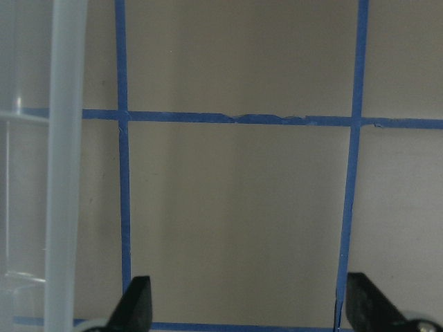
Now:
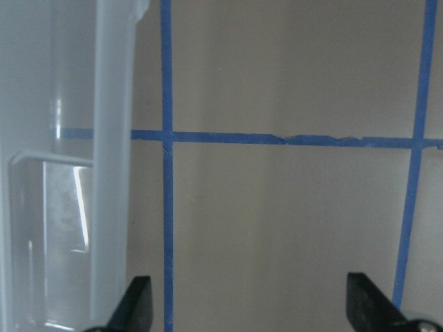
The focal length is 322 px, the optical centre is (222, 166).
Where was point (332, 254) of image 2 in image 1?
[281, 228]
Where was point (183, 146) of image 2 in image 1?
[137, 125]
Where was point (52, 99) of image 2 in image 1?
[10, 80]
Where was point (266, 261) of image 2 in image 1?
[219, 236]
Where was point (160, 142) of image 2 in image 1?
[116, 121]
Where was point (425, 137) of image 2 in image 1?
[362, 115]
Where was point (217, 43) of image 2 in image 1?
[168, 26]
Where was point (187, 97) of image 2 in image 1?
[141, 77]
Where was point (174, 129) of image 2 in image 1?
[129, 109]
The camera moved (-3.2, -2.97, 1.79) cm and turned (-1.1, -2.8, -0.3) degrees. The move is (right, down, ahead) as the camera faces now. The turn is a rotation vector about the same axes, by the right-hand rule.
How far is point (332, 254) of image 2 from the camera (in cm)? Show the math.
In image 1: (281, 228)
Lens distortion: small
Without the rotation = (281, 228) rotated by (1.1, 2.8, 0.3) degrees = (297, 223)
Shift in x = 297 - 332 = -35 px
Pixels from centre = 297 - 222 = 75 px
Depth = (focal length · move right - pixels from centre · move ahead) / shift = (322 · (-3.2) - 75 · 1.79) / (-35) = (-1030.4 - 134.25) / (-35) = -1164.65 / (-35) = 33.3 cm
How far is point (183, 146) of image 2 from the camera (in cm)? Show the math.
In image 1: (137, 125)
Lens distortion: small
Without the rotation = (137, 125) rotated by (1.1, 2.8, 0.3) degrees = (154, 119)
Shift in x = 154 - 183 = -29 px
Pixels from centre = 154 - 222 = -68 px
Depth = (focal length · move right - pixels from centre · move ahead) / shift = (322 · (-3.2) - (-68) · 1.79) / (-29) = (-1030.4 - (-121.72)) / (-29) = -908.68 / (-29) = 31.3 cm
